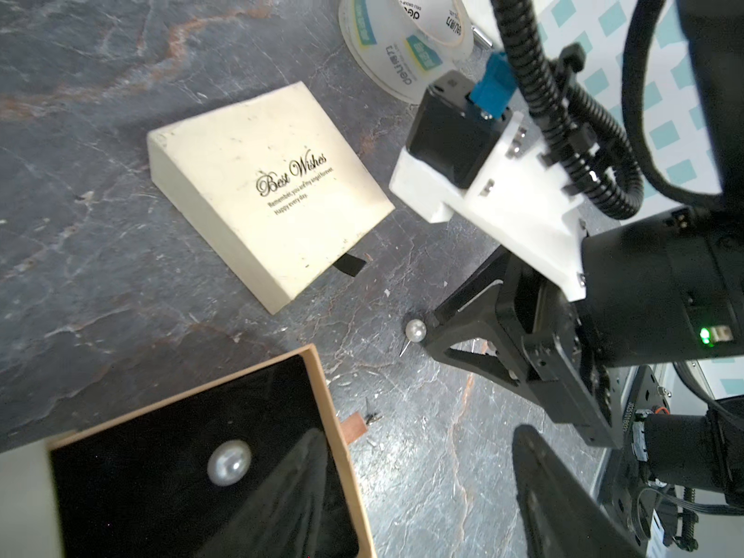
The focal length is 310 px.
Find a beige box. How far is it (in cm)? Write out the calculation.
Location: (257, 167)
Edge pixels: (200, 234), (329, 119)
Span in the image = sqrt((329 - 200)^2 + (234 - 119)^2) = 173 px
Physical span: about 8.3 cm
Depth = focal length * physical span / span in the image = 310 * 8.3 / 173 = 14.9 cm
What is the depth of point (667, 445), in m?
0.311
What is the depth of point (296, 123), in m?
0.156
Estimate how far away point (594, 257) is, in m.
0.131
